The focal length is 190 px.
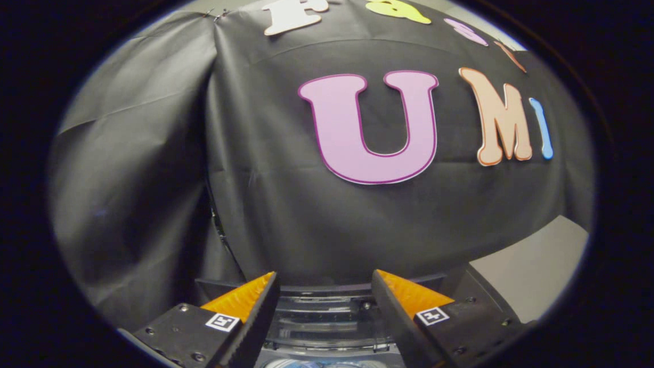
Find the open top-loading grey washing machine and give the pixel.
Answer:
[323,320]

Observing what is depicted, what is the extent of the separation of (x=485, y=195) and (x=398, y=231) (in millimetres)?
280

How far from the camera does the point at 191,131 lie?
304 mm

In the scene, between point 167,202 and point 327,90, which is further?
point 327,90

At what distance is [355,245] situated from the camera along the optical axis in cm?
44.5

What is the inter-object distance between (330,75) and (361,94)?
8.9 cm

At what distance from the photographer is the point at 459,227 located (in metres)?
0.403

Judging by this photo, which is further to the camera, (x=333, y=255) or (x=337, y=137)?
(x=333, y=255)

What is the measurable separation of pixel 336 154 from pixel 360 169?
0.065 m

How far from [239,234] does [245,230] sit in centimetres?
1.8

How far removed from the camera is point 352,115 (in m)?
0.378

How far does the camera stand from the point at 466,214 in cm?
39.3

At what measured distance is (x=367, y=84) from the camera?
350mm

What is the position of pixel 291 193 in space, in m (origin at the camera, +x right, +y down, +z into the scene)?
(-0.084, 0.024, 0.432)

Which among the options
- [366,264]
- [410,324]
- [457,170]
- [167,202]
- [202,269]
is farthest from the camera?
[366,264]

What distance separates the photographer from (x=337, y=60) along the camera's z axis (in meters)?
0.343

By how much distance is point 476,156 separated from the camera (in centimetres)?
34.6

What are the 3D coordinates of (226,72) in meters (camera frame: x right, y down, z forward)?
(-0.247, -0.325, 0.331)
